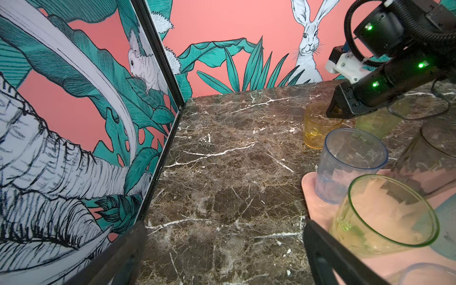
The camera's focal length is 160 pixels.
Question: Is the gap between the fingertips and the frosted blue tumbler at <355, 147> smaller than 0.46 m?
Answer: Yes

Question: distance from fingertips to the tray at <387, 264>? Use meters. Reply in plain English.
Answer: The separation between the fingertips and the tray measures 0.349 m.

